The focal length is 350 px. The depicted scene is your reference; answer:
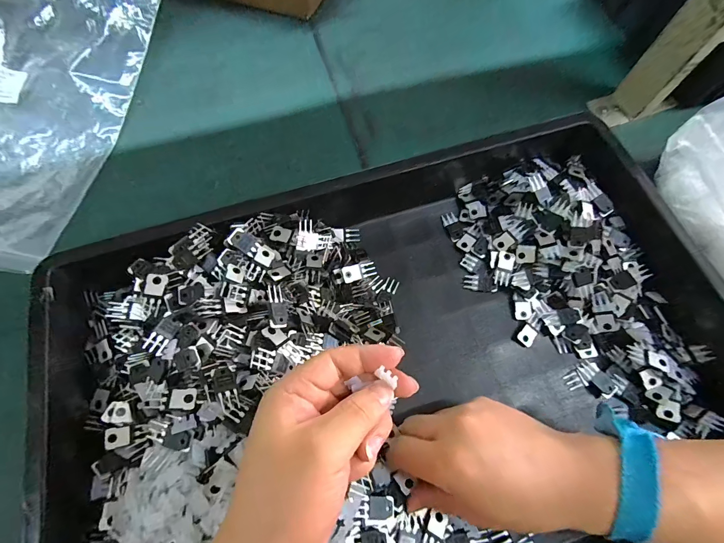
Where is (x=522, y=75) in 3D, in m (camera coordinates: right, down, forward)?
(0.212, -0.260, 0.459)

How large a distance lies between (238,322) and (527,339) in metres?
0.266

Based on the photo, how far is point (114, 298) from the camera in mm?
324

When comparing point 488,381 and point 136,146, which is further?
point 136,146

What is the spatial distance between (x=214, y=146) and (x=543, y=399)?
0.456 meters

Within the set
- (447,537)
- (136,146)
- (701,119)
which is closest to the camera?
(447,537)

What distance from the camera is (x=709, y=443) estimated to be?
0.223 metres

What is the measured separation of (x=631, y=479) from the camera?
0.681ft

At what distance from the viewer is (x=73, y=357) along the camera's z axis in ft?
0.946

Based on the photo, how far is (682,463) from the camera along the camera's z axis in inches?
8.30

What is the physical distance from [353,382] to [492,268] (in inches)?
8.02

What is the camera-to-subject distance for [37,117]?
443mm

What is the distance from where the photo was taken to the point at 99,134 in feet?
1.441

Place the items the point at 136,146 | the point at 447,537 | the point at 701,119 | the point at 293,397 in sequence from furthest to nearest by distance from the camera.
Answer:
the point at 136,146 → the point at 701,119 → the point at 447,537 → the point at 293,397

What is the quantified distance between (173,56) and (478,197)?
1.505ft

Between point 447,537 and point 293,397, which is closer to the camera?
point 293,397

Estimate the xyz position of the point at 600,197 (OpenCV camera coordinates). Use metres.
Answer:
(0.233, -0.072, 0.339)

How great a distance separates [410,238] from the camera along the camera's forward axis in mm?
378

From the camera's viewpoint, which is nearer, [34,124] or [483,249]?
[483,249]

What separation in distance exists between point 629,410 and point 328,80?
20.14 inches

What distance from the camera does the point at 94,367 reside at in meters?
0.292

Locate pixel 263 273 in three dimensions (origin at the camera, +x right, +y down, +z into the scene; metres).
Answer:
(-0.084, 0.002, 0.295)

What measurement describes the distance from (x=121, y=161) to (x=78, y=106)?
0.111 metres
